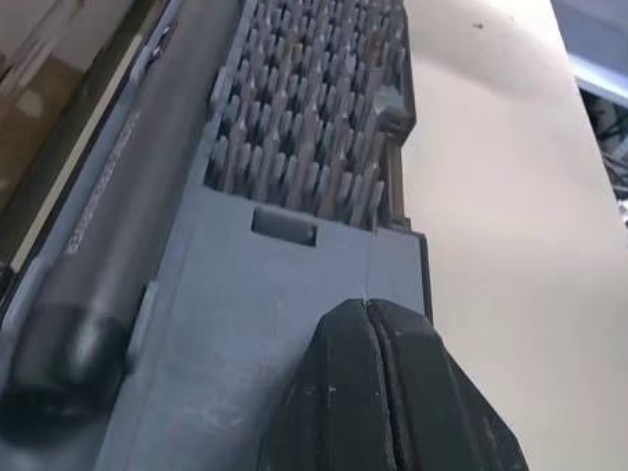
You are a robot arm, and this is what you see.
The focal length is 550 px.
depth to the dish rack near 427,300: Not found.
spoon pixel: No spoon in view.
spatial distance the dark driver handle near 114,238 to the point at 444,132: 13.4 cm.
